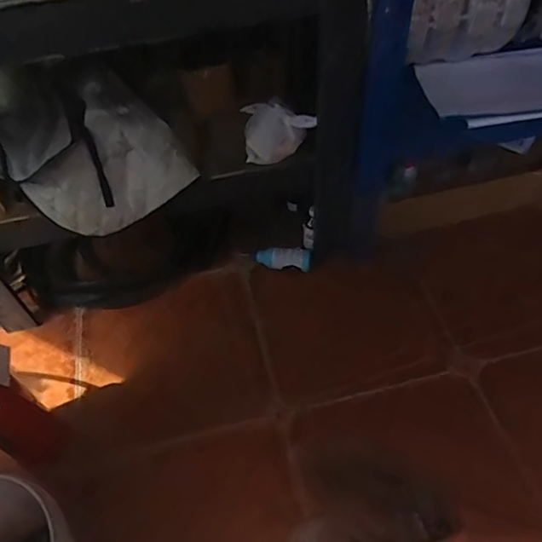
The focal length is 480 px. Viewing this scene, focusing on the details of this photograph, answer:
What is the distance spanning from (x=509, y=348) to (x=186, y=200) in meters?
0.999

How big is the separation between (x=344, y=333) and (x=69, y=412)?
0.741 metres

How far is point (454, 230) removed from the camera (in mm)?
1451

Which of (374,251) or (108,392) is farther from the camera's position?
(374,251)

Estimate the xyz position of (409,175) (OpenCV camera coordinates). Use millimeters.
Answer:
(418, -289, 1455)

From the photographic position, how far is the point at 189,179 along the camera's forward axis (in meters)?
1.116

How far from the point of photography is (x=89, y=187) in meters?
1.059

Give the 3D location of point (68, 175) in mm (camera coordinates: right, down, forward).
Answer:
(-430, -202, 1025)

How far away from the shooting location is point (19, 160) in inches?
41.01

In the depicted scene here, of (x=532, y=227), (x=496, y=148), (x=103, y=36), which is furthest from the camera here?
(x=532, y=227)

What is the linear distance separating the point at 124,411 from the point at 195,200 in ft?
2.011

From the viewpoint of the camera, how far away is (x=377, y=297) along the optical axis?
133.8 centimetres

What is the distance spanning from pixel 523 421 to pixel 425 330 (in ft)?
1.052

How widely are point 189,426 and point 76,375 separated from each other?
1.059 feet

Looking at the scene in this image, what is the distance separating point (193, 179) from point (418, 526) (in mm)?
892

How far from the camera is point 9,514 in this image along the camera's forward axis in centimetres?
109.3

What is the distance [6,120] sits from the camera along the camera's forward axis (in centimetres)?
103.8

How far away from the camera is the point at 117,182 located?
1085mm

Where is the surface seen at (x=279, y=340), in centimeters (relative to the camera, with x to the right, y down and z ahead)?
(2.5, 19.6, 136.1)

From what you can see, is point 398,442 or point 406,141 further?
point 406,141

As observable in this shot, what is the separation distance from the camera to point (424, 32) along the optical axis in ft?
3.584

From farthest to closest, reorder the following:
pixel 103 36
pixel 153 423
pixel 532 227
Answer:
1. pixel 532 227
2. pixel 153 423
3. pixel 103 36
